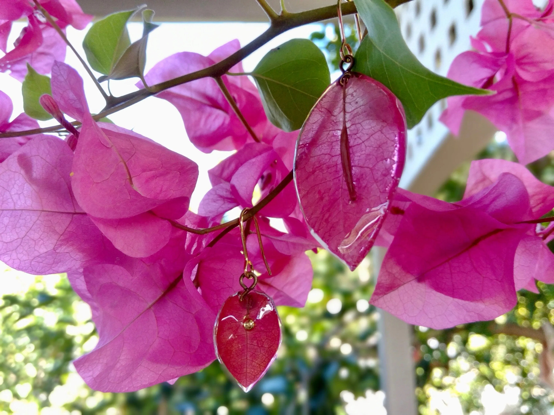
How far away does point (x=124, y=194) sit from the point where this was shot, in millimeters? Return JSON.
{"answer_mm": 201}
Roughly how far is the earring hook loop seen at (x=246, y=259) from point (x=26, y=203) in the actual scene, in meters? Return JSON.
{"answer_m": 0.062}
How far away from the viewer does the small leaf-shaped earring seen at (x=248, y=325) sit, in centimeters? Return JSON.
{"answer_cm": 20.7}
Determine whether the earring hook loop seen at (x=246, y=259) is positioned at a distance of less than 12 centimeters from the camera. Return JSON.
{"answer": false}
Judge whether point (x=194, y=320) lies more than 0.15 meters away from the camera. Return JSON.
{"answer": true}
